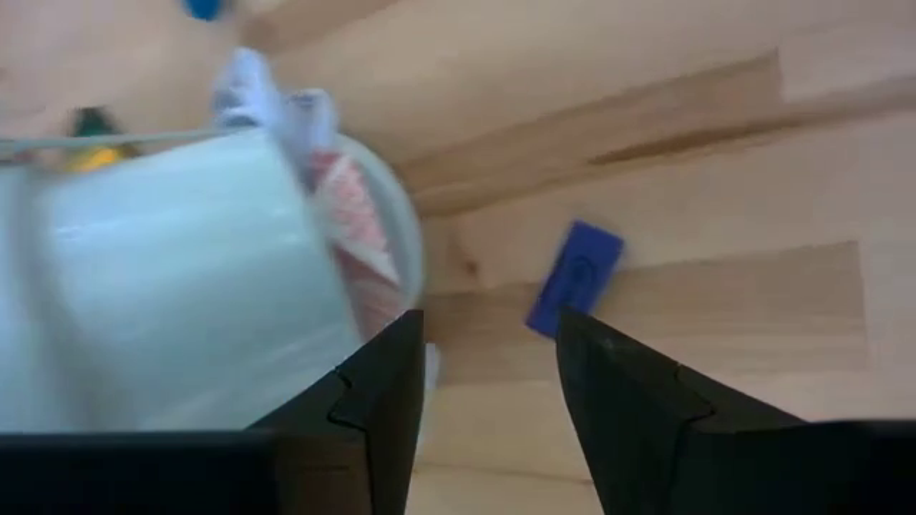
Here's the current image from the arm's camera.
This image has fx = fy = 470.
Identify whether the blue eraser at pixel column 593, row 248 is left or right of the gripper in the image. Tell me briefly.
The blue eraser at pixel column 593, row 248? right.

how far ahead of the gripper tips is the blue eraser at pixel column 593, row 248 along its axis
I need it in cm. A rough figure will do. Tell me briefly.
Roughly 6 centimetres ahead of the tips.

